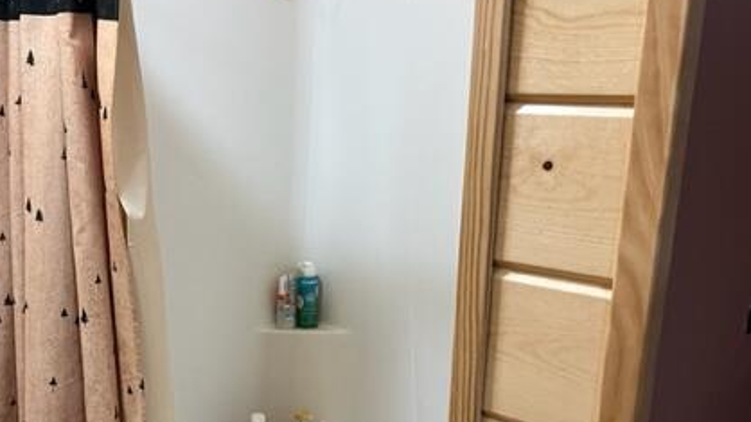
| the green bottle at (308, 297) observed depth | 7.4 feet |
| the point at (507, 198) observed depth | 4.3 feet |
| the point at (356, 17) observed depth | 7.0 feet |
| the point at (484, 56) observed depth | 4.2 feet |
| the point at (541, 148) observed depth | 4.2 feet |
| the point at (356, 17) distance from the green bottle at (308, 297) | 1.7 feet |
